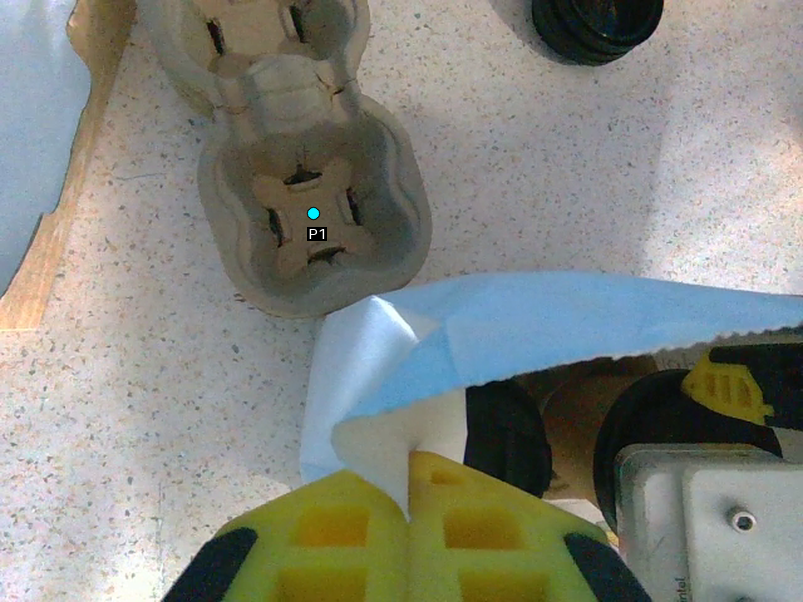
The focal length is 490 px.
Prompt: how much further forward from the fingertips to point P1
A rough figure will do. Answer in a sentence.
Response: Ignoring sideways offset, point P1 is ahead of the fingertips along the tool axis by 20 centimetres.

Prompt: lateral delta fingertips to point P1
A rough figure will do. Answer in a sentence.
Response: For the fingers to line up with point P1, the hand should shift 5 centimetres left.

